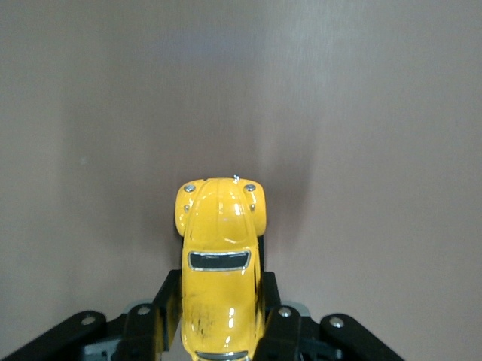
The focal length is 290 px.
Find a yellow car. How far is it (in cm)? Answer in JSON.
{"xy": [220, 213], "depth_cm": 13.7}
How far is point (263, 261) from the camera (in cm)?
16.5
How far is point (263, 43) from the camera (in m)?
0.15
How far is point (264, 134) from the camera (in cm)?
15.9
